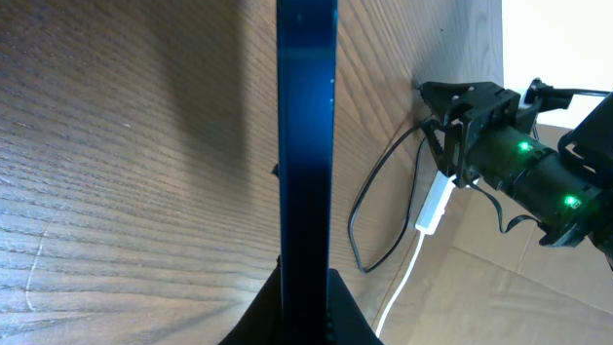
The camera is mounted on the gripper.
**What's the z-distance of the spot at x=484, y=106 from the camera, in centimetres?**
Estimated at 30.1 cm.

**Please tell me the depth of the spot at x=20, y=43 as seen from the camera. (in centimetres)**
The camera is 11.0 cm from the spot at x=20, y=43.

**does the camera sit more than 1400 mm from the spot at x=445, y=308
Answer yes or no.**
No.

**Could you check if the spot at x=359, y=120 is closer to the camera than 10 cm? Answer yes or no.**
No.

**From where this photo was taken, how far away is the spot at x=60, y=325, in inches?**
5.9 in from the camera.

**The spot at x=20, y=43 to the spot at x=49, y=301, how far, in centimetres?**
Roughly 11.0 cm in a straight line.

